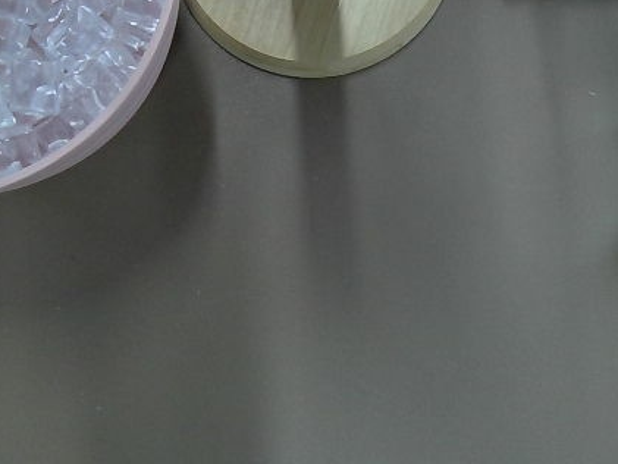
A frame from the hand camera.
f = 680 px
[request] What is the depth value of the spot at pixel <323, 422> (centimetres)? Roughly is fine.
[reply] 34 centimetres
[request] What distance separates the spot at pixel <198, 37> from the spot at pixel <354, 141> (centimetres)? Roughly is fine.
[reply] 10 centimetres
[request] How far back from the lens is the spot at pixel <554, 27> (centimetres)? Roughly is fine.
[reply] 36 centimetres
[request] Roughly how far is the spot at pixel <554, 27> from the spot at pixel <333, 445> in the actual scene (centimetres)? Roughly is fine.
[reply] 25 centimetres
[request] Find the distance between the spot at pixel <614, 369> and the camera. Answer in centimetres. Roughly is fine.
[reply] 35 centimetres
[request] How far does the camera sit from the spot at pixel <198, 37> (centimetres)? Roughly is fine.
[reply] 36 centimetres
